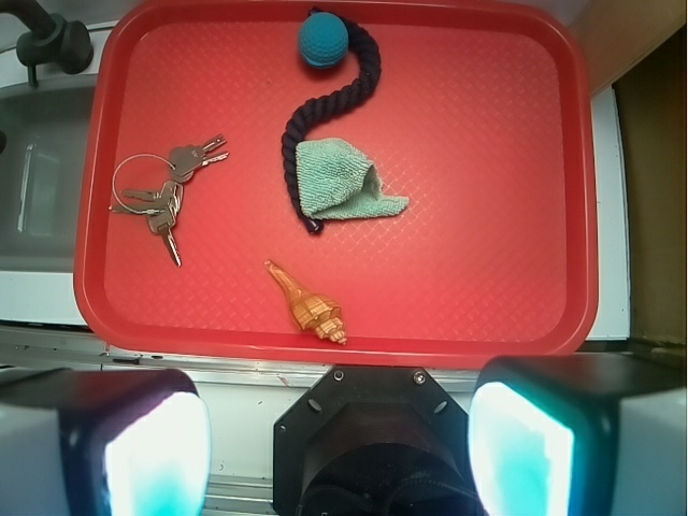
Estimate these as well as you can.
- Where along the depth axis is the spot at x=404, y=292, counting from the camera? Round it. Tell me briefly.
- 0.28 m.
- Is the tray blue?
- No, it's red.
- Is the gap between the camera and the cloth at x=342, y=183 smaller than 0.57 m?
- yes
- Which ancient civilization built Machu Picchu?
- Machu Picchu was built by the Inca civilization.
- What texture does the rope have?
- The rope has a thick, twisted texture.
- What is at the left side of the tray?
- A bunch of keys
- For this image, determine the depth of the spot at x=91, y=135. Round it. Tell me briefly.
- It's roughly 0.29 m from the lens.
